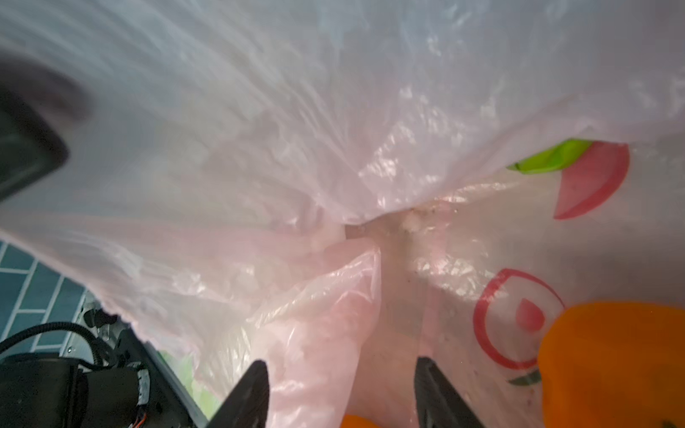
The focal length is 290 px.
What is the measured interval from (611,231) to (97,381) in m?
0.445

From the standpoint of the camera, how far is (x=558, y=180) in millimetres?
170

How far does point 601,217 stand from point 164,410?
41.1 cm

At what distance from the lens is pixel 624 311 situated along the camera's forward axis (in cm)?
11.5

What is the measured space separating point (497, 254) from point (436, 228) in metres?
0.040

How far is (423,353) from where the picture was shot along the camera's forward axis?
18.8cm

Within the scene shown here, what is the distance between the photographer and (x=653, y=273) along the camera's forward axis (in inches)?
5.51

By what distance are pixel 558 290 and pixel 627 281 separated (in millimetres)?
29

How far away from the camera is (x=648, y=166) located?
0.149m

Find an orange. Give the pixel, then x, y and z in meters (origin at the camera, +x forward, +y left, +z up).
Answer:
(628,379), at (0.105, -0.103, -0.056)

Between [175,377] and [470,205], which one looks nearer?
[470,205]

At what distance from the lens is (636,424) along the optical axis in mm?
101

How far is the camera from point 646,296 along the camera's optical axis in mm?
140

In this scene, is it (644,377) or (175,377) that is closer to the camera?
(644,377)

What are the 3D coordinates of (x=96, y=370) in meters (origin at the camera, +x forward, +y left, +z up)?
(0.317, 0.277, -0.165)

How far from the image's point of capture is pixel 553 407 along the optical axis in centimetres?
12.0

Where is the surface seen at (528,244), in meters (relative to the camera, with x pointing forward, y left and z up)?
(0.171, -0.110, -0.017)

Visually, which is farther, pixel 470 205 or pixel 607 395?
pixel 470 205
